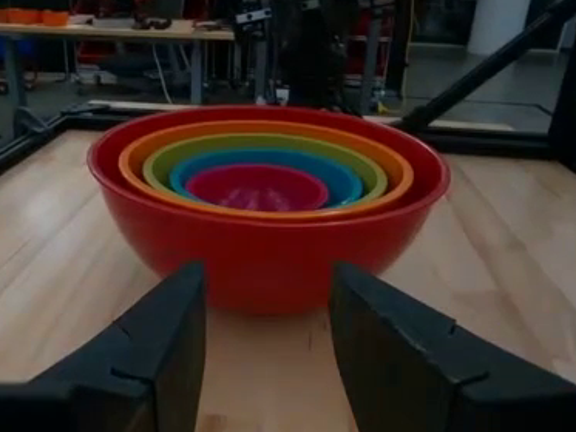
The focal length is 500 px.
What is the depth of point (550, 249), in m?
0.473
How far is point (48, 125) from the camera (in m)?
0.734
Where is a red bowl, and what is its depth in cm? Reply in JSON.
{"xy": [267, 259], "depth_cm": 28.4}
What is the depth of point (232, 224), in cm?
27.2
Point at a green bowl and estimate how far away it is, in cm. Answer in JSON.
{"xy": [178, 151], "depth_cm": 44.4}
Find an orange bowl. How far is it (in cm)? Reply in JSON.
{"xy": [133, 156], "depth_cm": 40.3}
